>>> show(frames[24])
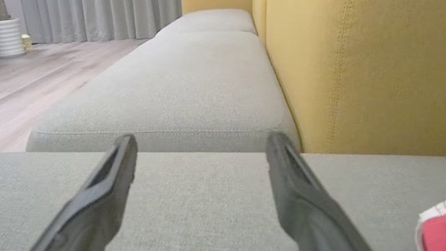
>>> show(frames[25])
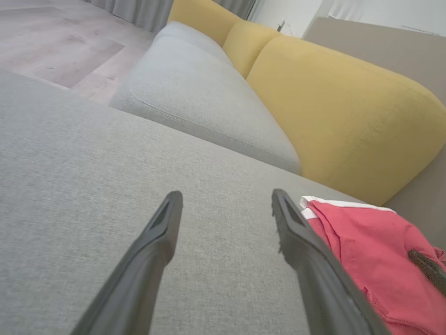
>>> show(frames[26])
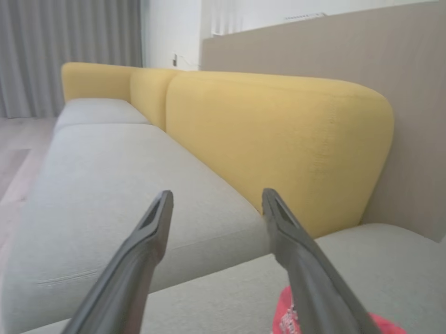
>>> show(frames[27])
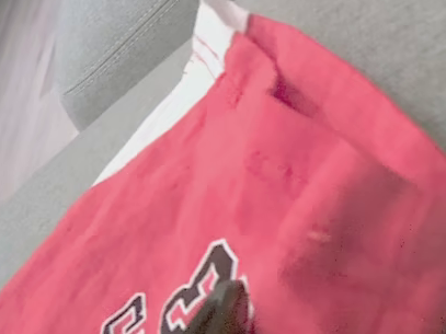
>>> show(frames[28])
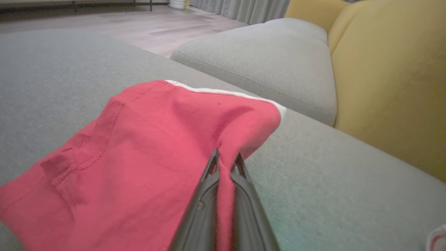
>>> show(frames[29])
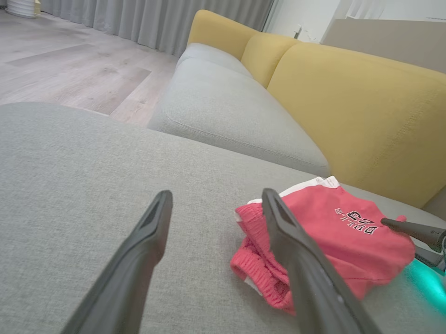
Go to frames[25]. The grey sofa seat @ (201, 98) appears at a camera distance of 0.630 metres.
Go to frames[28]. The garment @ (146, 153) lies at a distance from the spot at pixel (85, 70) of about 0.242 metres.
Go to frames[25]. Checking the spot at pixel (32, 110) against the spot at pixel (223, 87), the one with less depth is the spot at pixel (32, 110).
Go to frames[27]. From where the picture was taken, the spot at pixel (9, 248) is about 0.325 metres away.
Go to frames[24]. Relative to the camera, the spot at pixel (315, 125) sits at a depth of 0.586 metres.
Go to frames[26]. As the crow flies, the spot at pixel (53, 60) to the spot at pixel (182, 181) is 3.081 metres.
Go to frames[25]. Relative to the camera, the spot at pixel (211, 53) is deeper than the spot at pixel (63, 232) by 1.347 metres.
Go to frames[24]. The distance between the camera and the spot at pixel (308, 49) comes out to 0.597 metres.
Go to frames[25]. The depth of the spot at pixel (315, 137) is 0.749 metres.
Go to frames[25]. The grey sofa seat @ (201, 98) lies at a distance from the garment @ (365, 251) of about 0.528 metres.
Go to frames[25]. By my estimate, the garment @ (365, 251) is 0.230 metres from the camera.
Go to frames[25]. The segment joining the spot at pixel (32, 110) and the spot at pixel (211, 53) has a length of 1.424 metres.
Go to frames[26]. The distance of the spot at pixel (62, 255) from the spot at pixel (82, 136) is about 0.736 metres.
